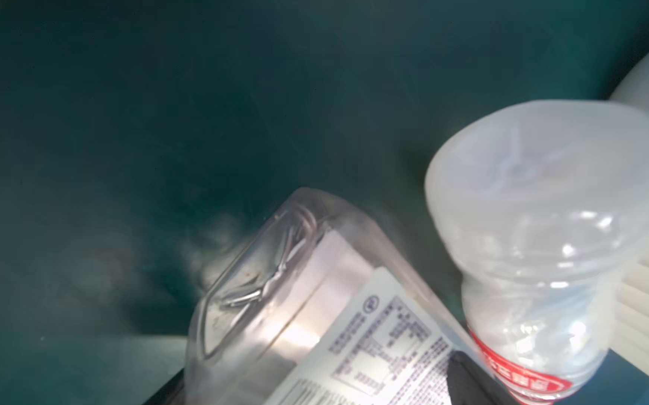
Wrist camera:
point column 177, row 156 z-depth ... 7.7 cm
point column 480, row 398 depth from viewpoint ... 6.8 cm
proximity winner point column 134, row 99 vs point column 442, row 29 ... point column 134, row 99
